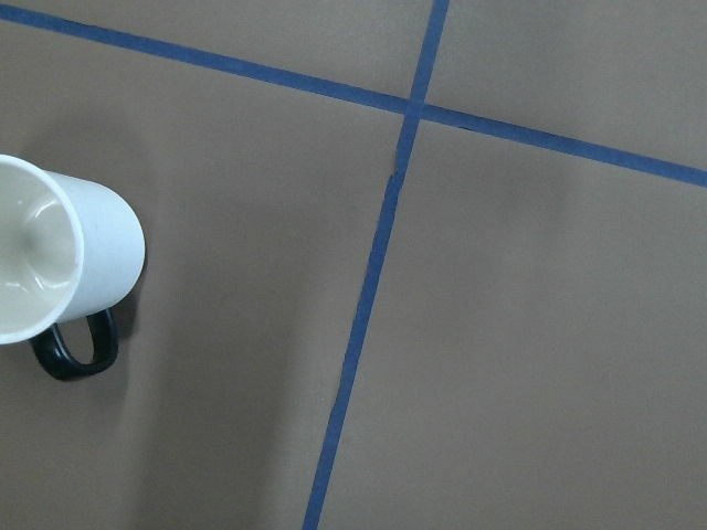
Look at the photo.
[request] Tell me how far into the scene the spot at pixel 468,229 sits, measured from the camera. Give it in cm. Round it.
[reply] about 34 centimetres
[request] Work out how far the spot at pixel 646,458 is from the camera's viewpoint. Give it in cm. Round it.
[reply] about 34 centimetres
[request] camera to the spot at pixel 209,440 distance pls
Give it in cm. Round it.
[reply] about 35 centimetres
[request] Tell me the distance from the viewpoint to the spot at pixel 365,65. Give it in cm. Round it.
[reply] about 33 centimetres
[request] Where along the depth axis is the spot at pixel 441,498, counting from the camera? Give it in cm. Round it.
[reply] about 34 centimetres
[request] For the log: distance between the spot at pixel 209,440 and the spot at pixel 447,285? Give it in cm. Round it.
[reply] about 19 centimetres
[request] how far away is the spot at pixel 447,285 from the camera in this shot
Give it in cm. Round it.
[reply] about 34 centimetres
